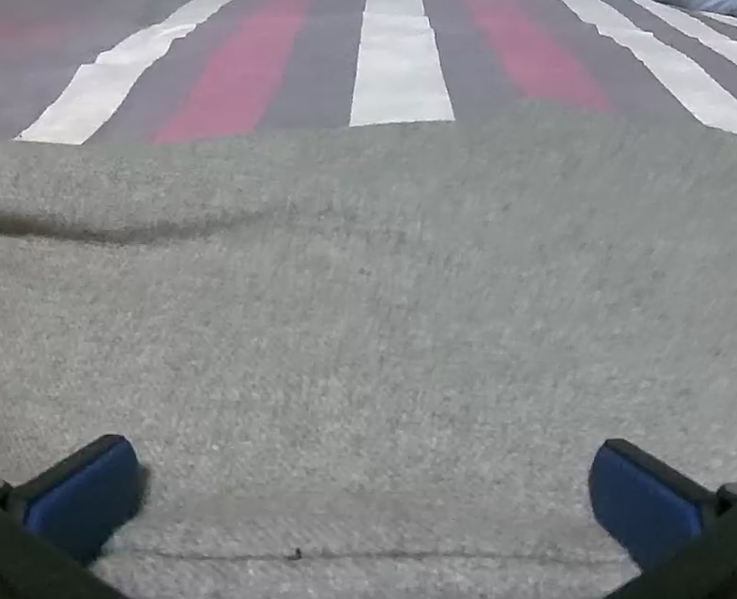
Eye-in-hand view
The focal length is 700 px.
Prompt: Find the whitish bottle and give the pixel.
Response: I can't spot any whitish bottle.

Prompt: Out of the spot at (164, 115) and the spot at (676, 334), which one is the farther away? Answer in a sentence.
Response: My answer is the spot at (164, 115).

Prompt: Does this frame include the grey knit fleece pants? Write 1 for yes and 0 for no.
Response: 1

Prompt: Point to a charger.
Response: I don't see any charger in this image.

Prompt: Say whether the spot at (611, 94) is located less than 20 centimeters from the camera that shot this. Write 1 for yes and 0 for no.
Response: 0

